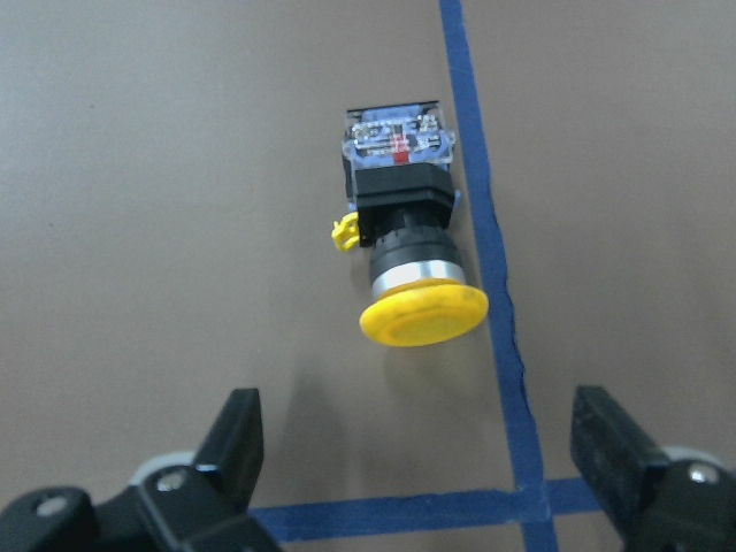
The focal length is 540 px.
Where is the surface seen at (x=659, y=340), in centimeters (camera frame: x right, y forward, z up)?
(9.6, 18.3, -2.3)

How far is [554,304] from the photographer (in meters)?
0.188

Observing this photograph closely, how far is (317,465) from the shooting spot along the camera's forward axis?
0.549 ft

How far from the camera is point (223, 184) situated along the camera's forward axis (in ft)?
0.670

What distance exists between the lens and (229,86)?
22.1cm

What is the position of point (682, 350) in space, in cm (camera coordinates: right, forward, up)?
(10.3, 18.2, -2.6)

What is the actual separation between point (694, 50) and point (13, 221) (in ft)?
0.931

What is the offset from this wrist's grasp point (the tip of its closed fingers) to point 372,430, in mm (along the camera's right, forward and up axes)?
(-13, 12, -11)

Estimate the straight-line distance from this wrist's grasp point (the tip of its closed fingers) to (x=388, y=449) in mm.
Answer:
21

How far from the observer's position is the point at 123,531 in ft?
0.312

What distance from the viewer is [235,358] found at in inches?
7.07

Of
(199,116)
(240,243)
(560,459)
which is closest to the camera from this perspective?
(560,459)

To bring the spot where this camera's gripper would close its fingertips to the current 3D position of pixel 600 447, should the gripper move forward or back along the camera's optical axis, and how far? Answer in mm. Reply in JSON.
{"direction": "back", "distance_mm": 32}

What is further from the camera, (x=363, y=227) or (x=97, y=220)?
(x=97, y=220)

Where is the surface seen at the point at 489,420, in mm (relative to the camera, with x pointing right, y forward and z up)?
(36, 173, -47)

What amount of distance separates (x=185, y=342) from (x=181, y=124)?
9.0 centimetres

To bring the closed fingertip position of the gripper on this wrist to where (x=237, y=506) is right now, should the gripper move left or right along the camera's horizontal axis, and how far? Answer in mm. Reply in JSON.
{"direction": "left", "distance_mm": 43}

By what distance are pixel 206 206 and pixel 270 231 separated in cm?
2.7

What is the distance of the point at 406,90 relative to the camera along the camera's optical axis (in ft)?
0.727

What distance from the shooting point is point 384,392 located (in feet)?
0.578

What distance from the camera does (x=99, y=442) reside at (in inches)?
6.66

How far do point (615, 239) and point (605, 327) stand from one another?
1.36 inches

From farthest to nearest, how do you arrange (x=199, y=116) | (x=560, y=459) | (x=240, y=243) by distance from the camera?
1. (x=199, y=116)
2. (x=240, y=243)
3. (x=560, y=459)

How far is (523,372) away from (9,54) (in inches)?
9.62

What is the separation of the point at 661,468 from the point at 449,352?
0.082 meters

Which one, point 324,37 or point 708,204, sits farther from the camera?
point 324,37

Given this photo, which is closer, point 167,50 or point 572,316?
point 572,316
